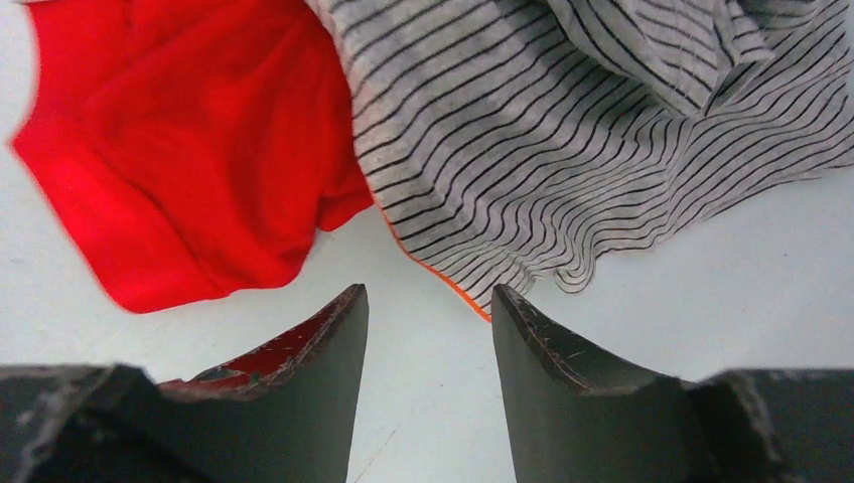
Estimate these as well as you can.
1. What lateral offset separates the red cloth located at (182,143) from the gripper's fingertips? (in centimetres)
For the red cloth located at (182,143): 7.3 cm left.
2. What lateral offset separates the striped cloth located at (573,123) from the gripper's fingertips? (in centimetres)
For the striped cloth located at (573,123): 5.0 cm right.
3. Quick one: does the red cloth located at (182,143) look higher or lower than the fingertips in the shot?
In the shot, the red cloth located at (182,143) appears higher than the fingertips.
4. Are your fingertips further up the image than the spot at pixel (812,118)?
No.
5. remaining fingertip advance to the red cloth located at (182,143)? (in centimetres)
Roughly 2.3 cm ahead of the tips.
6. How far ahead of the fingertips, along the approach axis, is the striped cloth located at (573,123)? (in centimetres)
4.6 cm.
